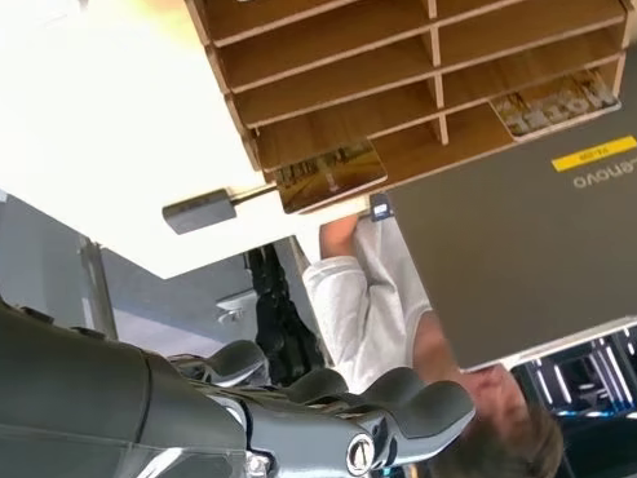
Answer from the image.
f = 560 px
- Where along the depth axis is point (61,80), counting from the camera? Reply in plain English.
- Maybe 34.9 cm.
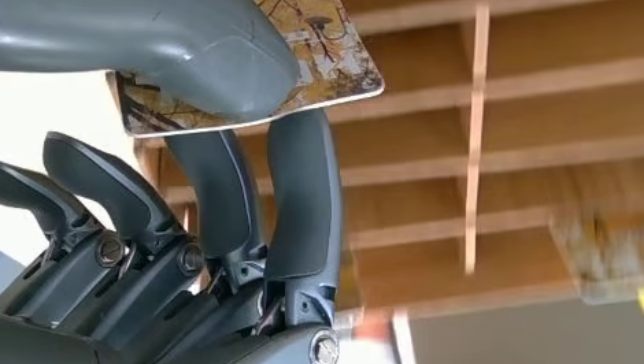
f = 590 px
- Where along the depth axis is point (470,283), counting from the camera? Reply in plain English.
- Maybe 21.6 cm.
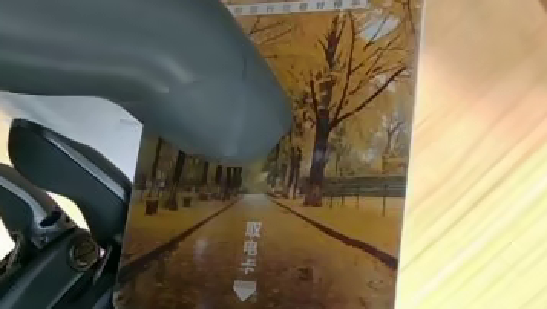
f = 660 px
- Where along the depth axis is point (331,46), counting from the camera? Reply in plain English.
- Maybe 12.8 cm.
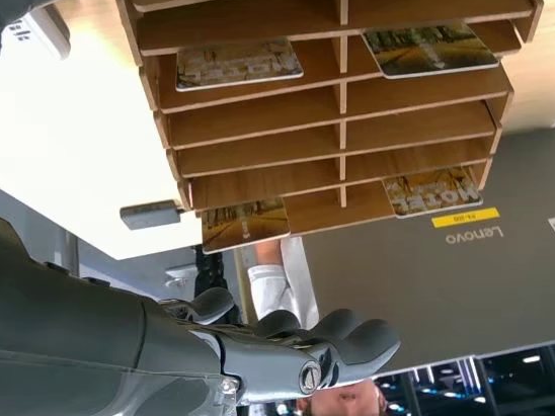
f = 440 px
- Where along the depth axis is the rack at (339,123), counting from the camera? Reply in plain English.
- Maybe 24.6 cm.
